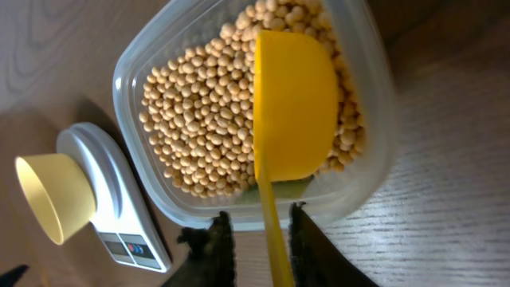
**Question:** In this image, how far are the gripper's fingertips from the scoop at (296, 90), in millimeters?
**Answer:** 58 mm

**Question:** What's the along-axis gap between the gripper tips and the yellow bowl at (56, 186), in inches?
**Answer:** 6.8 in

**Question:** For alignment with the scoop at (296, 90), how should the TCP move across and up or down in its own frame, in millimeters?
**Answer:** 17 mm to the right / 48 mm up

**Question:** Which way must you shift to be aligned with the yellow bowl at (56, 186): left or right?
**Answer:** left

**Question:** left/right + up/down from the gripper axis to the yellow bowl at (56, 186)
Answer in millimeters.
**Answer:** 225 mm to the left / 96 mm down

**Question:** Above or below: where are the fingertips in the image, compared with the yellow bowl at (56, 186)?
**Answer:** below

